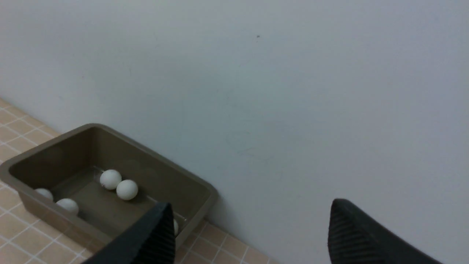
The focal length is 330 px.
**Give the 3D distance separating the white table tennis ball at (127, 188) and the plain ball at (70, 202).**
10.5 centimetres.

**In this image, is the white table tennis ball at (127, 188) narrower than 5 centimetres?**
Yes.

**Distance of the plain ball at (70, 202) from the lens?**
56.8 centimetres.

